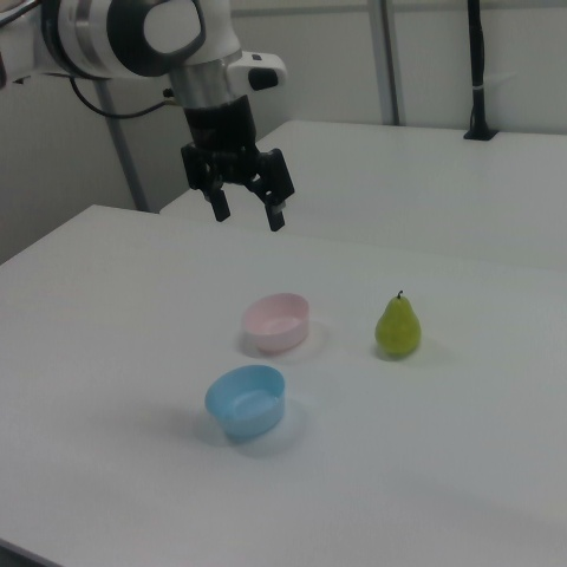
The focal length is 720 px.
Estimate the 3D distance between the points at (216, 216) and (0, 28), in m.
0.332
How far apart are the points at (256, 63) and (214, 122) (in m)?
0.082
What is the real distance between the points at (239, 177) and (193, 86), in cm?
12.3
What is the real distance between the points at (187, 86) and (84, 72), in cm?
10.5
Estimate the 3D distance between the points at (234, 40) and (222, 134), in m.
0.103
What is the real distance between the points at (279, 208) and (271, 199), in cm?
2.2
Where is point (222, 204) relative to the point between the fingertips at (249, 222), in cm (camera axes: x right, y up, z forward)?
-3.8, 2.4, 1.3
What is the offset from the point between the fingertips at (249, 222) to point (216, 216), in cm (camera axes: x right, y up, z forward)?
-4.5, 0.9, 1.1
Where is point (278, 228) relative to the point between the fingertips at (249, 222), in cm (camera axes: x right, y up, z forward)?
4.0, -1.0, -2.8
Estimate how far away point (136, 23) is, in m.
0.672
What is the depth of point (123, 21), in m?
0.669
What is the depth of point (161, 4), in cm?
68.3
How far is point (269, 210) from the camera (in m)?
0.878
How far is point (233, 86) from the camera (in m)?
0.795
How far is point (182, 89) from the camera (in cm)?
79.2
